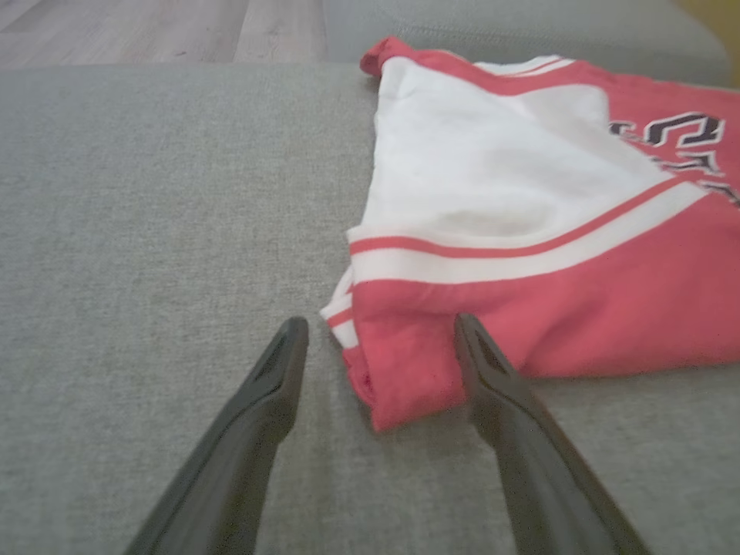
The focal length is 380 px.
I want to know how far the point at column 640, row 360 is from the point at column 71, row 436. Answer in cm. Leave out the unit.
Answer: 16.3
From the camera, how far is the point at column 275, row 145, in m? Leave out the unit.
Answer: 0.183
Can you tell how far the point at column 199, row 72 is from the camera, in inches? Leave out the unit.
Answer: 9.6
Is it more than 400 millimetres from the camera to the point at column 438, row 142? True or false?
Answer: False.
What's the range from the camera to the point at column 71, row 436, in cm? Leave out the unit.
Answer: 9.5
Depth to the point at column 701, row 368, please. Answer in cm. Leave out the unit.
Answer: 11.8
